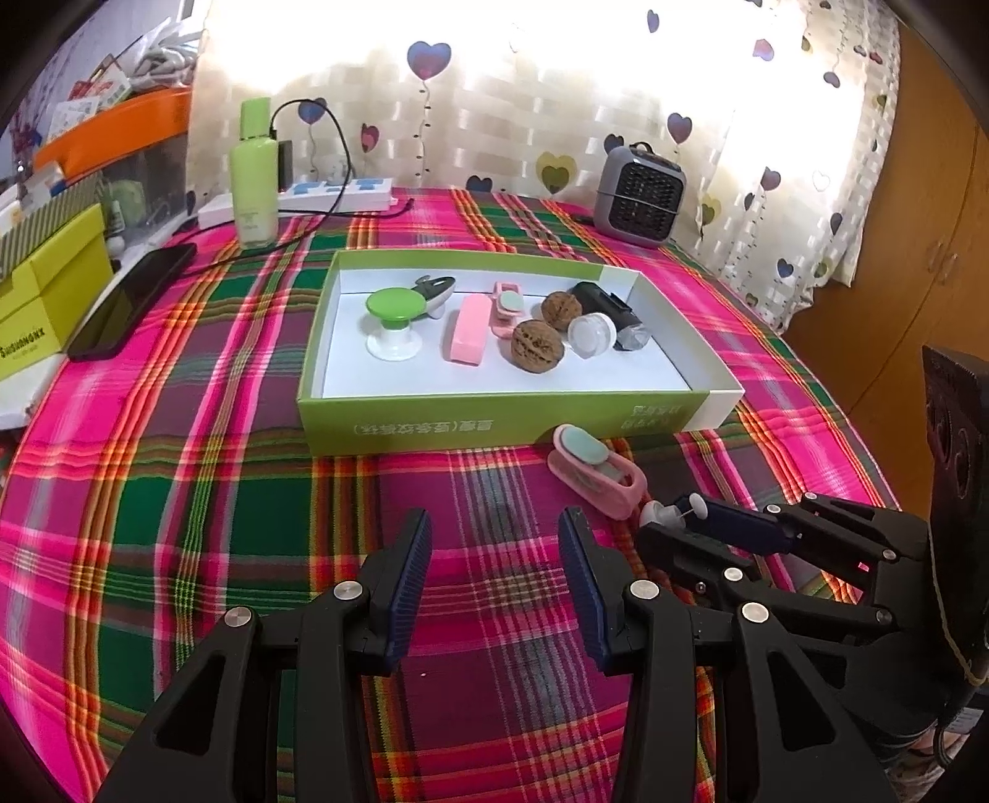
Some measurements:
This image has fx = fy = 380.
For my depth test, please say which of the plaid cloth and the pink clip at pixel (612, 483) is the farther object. the pink clip
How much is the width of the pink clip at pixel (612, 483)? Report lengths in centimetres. around 2.4 cm
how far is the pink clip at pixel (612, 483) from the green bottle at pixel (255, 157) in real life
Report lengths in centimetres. around 37.4 cm
